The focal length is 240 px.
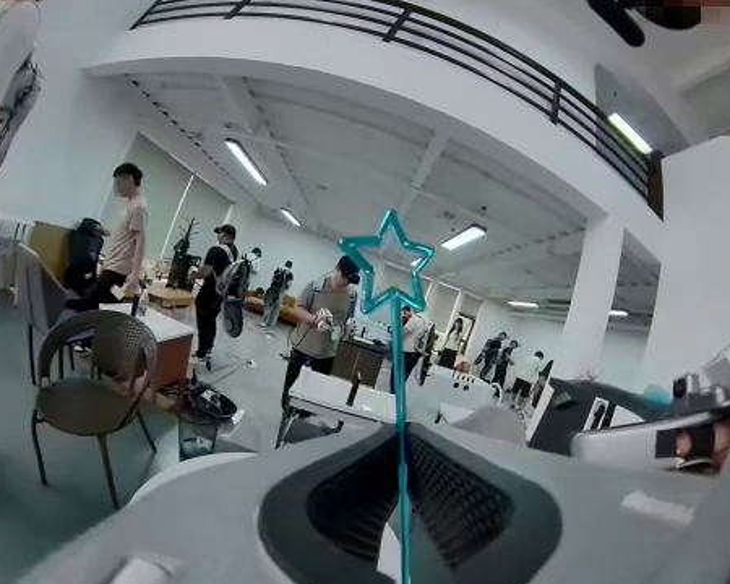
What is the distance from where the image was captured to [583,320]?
1.420m

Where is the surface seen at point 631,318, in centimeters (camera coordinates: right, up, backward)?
(493.0, -45.4, -295.8)

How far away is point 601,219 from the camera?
4.736 ft

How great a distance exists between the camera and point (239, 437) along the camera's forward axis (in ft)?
5.822

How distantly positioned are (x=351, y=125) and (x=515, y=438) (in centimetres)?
286.6

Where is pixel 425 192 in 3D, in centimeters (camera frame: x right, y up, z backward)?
(66.5, 114.3, -261.4)

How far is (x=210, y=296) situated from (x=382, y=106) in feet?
8.509

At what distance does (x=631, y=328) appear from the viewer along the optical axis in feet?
9.604

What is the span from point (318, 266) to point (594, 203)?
500.7cm

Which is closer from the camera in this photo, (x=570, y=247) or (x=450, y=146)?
(x=450, y=146)

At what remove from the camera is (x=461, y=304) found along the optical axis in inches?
183.19

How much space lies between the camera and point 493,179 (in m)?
2.158

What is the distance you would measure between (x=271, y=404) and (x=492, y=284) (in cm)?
431.7

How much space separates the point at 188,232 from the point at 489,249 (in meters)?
5.630

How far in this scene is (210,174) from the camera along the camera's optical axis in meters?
4.540

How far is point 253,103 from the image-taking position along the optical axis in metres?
2.217

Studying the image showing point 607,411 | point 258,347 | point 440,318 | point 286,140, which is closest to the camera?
point 607,411

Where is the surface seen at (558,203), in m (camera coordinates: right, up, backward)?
(1.954, 0.950, -1.973)

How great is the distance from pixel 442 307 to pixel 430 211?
2.058 m

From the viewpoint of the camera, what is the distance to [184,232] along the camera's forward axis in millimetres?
4534

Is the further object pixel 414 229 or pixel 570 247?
pixel 414 229

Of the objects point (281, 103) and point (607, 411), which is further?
point (281, 103)

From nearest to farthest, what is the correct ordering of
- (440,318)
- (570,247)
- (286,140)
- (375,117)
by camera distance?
(375,117), (570,247), (286,140), (440,318)
